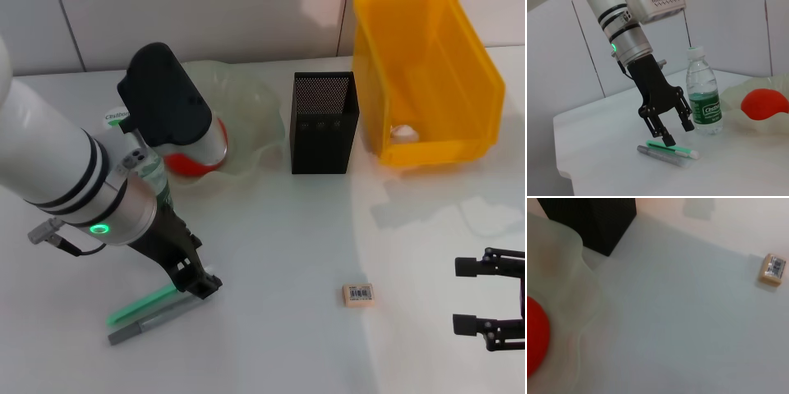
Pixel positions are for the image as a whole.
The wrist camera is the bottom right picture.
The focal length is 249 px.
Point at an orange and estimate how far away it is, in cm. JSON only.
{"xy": [535, 336], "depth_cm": 23.5}
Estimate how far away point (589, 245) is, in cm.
29.4
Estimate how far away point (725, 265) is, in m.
0.292
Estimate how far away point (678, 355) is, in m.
0.252
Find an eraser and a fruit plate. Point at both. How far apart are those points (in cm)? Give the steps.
Eraser: pixel (773, 269), depth ≈ 27.8 cm
Fruit plate: pixel (563, 280), depth ≈ 27.3 cm
Offset in the image plane ≈ 23.0 cm
Depth offset = 27.8 - 27.3 = 0.5 cm
Distance = √(offset in the image plane² + depth offset²) = √(23.0² + 0.5²) = 23.0 cm
